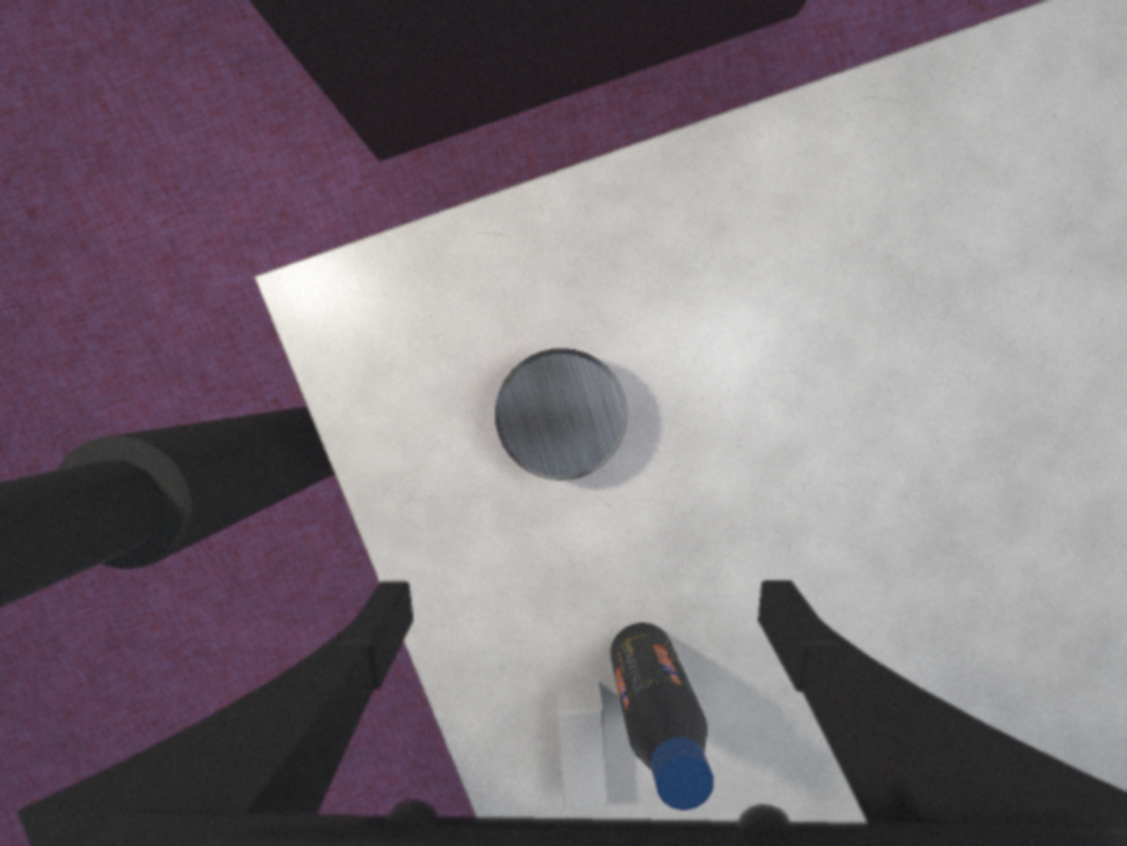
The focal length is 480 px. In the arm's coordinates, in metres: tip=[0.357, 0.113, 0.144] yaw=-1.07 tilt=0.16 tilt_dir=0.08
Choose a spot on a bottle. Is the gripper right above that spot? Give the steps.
Bottle: pixel (662, 714)
Going straight down, the gripper lands at: (559, 449)
Gap right in the picture ≈ 0.053 m
Gap up in the picture ≈ -0.142 m
Picture right, in the arm's axes = (cos(yaw), sin(yaw)) = (cos(-1.07), sin(-1.07)) = (0.480, -0.877)
Picture up, in the arm's axes = (-sin(yaw), cos(yaw)) = (0.877, 0.480)
Move = gap right × picture right + gap up × picture up = 0.053 × (0.480, -0.877) + (-0.142) × (0.877, 0.480) = (-0.099, -0.115) m
Target = tip + move = (0.357, 0.113) + (-0.099, -0.115) = (0.258, -0.002) m
Distance to move = √((-0.099)² + (-0.115)²) = 0.152 m
Lined up (within 0.02 m)? 0.152 ≥ 0.02, so no
